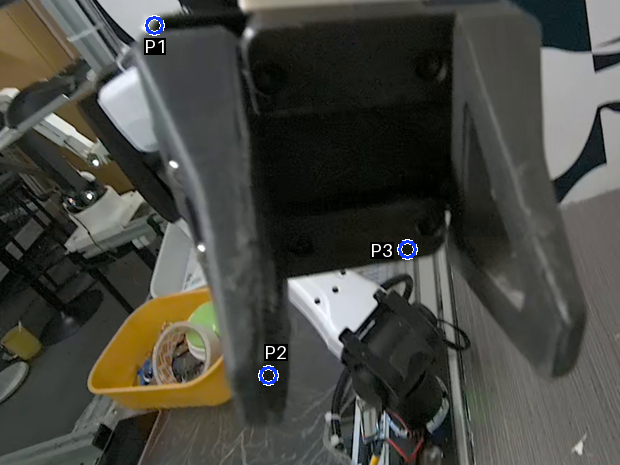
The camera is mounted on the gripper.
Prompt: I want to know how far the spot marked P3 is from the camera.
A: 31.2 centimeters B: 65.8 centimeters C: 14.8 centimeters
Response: C

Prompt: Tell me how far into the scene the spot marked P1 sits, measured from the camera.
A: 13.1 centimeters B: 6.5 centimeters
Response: A

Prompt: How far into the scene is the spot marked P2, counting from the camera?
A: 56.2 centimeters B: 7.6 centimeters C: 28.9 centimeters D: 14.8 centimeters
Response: B

